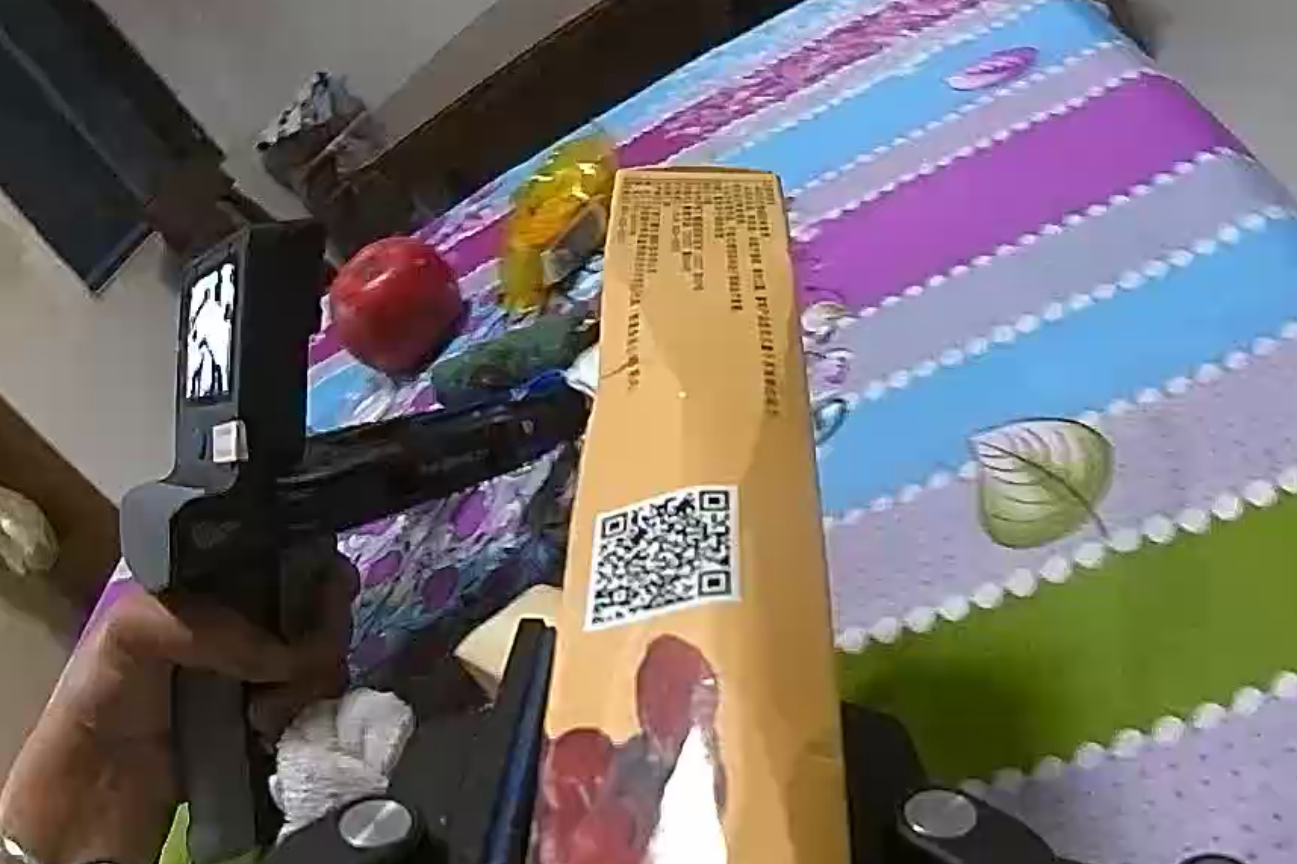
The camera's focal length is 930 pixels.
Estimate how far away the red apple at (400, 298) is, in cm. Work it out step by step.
Physical span ≈ 7.4 cm
Endpoints: (349, 350), (443, 257)
Apparent span = sqrt((443 - 349)^2 + (350 - 257)^2) = 132 px
Depth = focal length * physical span / apparent span = 930 * 7.4 / 132 = 52.1 cm
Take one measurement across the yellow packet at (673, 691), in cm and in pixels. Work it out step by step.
Physical span ≈ 2.6 cm
Endpoints: (551, 691), (834, 691)
Apparent span = 834 - 551 = 283 px
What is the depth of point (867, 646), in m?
0.21
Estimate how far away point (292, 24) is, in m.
2.15
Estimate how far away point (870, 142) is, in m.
0.39
